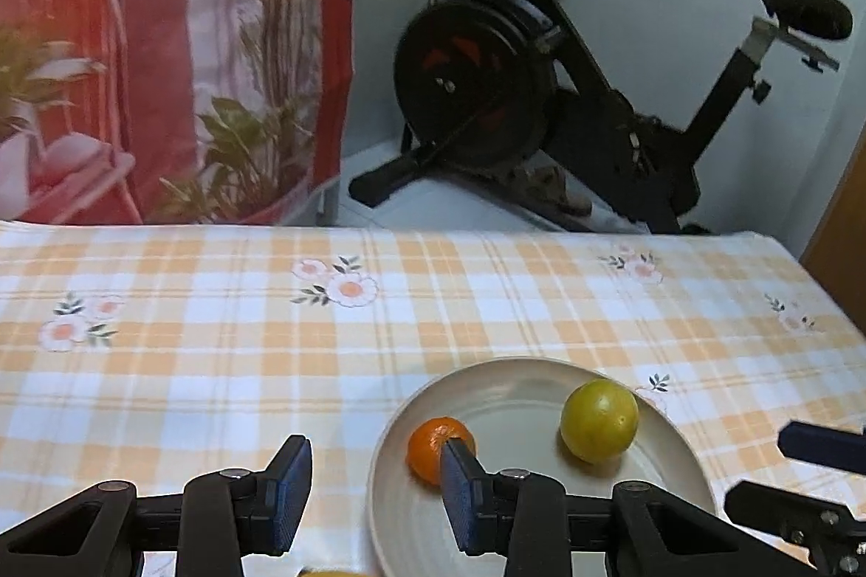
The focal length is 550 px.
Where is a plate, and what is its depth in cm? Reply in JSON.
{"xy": [509, 400], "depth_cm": 32.6}
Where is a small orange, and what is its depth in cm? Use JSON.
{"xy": [422, 460], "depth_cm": 27.5}
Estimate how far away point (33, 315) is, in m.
0.356
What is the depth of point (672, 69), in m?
1.156
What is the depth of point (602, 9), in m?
1.203
